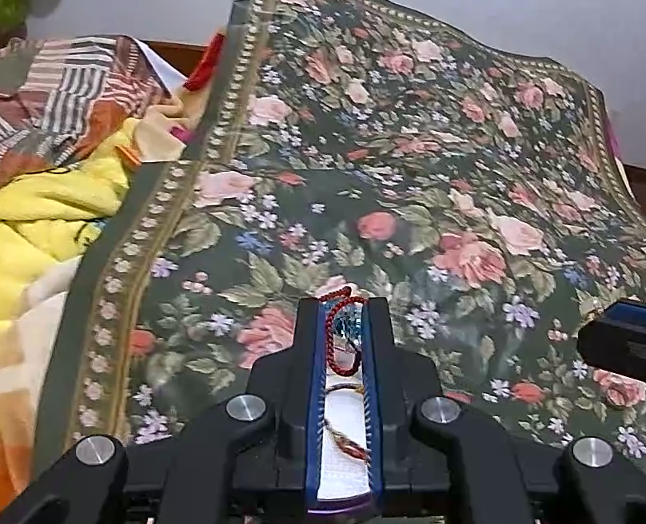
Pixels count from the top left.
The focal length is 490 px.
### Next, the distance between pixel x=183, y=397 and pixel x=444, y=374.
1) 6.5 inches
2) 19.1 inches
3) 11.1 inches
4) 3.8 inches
1

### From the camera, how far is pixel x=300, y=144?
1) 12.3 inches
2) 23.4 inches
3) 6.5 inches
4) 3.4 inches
2

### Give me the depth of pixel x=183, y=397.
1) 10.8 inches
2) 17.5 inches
1

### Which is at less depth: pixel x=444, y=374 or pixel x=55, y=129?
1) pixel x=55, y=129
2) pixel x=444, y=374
2

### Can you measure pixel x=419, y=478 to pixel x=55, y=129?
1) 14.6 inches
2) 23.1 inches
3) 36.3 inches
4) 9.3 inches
3

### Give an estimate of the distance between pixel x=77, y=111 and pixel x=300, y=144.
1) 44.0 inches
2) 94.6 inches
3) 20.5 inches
3

